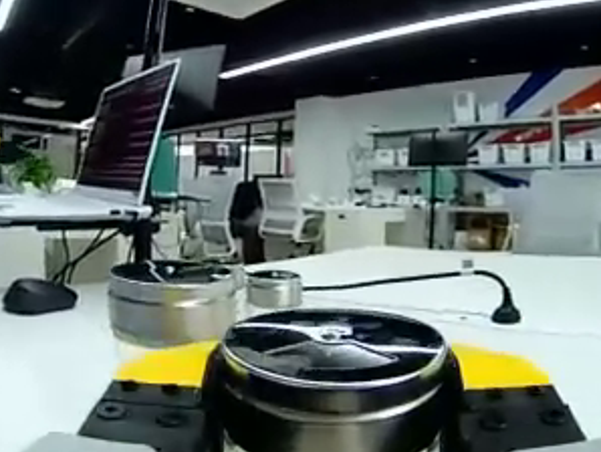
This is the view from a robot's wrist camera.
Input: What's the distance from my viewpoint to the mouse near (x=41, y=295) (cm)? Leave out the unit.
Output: 44.5
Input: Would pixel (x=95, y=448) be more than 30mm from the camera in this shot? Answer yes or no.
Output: Yes
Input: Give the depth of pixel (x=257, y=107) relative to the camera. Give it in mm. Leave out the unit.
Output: 5406
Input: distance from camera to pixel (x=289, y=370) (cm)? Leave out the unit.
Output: 8.7
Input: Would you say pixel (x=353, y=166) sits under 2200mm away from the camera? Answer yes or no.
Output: No
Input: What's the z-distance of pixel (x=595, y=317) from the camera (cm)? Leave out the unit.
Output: 43.0
